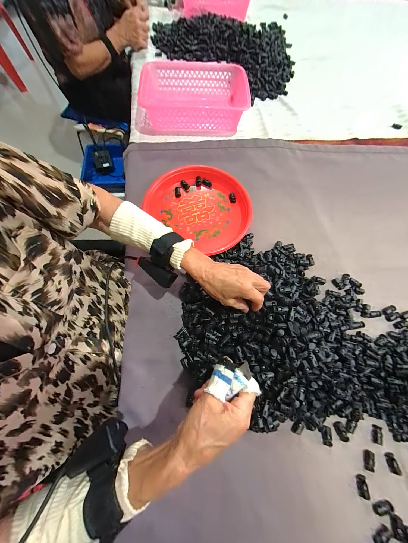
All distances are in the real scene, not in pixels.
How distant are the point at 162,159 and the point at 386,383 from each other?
2.362ft

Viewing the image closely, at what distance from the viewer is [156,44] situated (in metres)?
0.782

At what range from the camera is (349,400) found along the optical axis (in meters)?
0.330

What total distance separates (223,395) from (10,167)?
341 millimetres

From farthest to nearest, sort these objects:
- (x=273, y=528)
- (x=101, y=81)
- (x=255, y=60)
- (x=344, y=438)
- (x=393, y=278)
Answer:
(x=101, y=81) > (x=255, y=60) > (x=393, y=278) > (x=344, y=438) > (x=273, y=528)

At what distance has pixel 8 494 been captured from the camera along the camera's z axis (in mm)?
182

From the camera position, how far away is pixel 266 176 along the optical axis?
54.9 centimetres

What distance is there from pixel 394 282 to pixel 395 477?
1.183ft

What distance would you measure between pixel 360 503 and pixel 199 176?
0.705m

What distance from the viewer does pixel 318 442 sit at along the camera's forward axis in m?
0.331

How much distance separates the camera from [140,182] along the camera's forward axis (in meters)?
0.576

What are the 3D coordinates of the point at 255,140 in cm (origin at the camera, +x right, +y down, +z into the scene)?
(15.5, -39.2, 57.1)

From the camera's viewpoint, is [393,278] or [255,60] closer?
[393,278]

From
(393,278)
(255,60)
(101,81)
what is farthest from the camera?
(101,81)

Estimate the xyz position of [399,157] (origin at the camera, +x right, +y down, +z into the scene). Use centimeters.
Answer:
(57.8, -33.5, 56.4)

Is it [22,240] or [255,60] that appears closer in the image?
[22,240]

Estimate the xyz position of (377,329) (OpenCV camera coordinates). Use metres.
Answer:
(0.362, 0.121, 0.399)

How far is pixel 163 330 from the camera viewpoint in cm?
38.1

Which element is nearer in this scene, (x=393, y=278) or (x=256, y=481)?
(x=256, y=481)

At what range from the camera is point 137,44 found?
72.7 centimetres

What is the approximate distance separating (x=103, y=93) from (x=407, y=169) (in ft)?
3.721

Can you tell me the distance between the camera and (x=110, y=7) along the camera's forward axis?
73.9 cm
